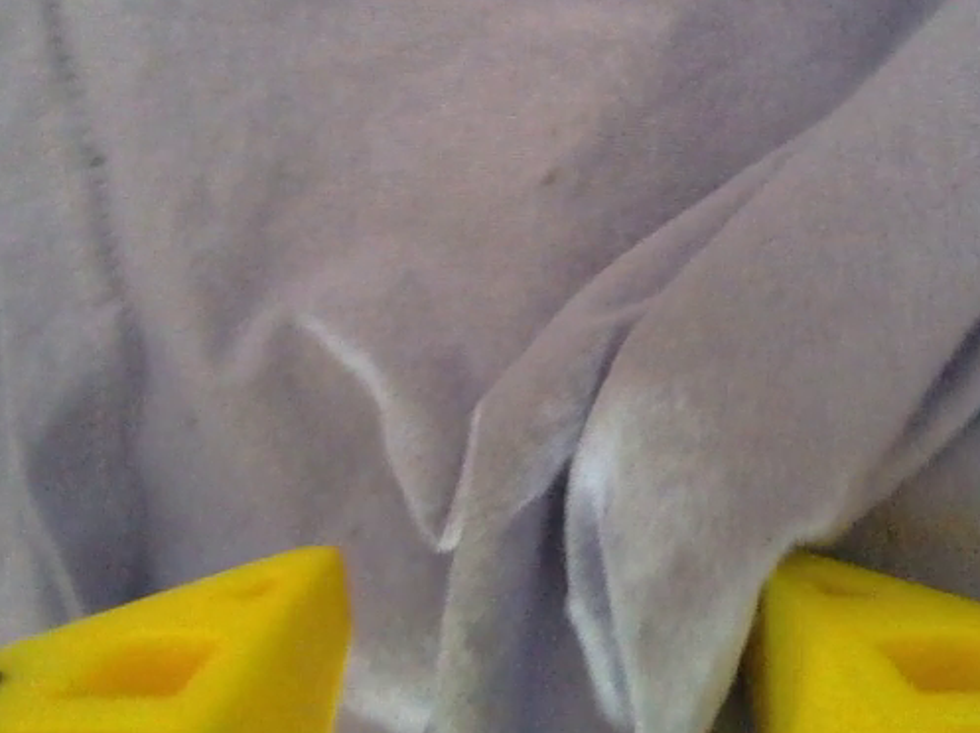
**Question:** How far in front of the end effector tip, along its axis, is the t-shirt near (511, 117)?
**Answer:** 0.058m more.

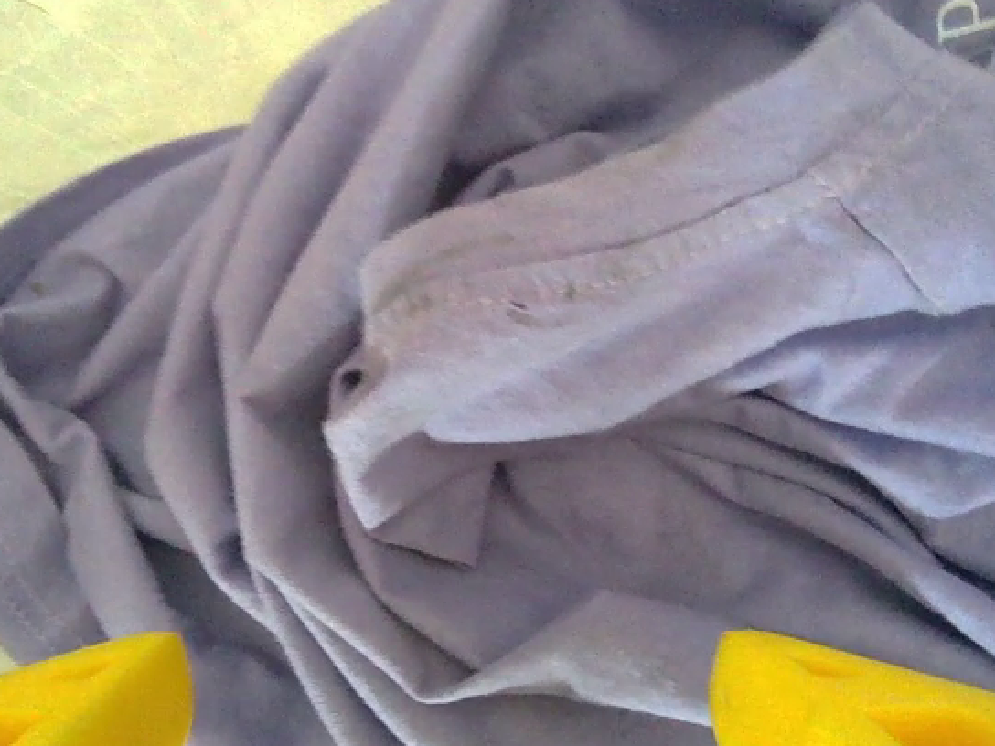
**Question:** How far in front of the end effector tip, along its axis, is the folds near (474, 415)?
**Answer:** 0.055m more.

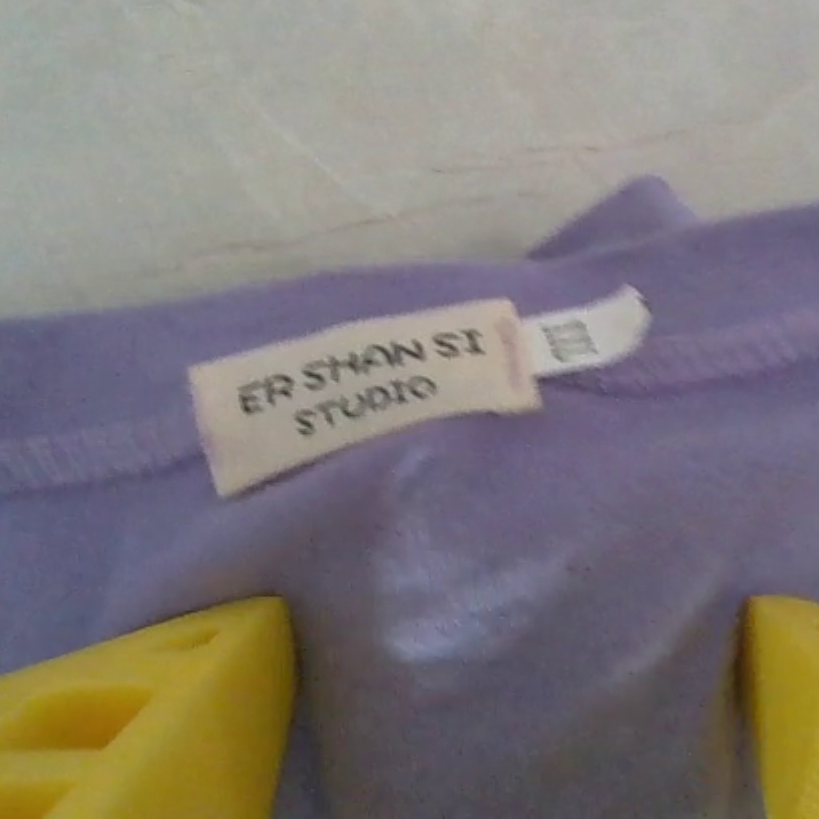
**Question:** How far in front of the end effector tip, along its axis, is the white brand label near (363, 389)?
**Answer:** 0.019m more.

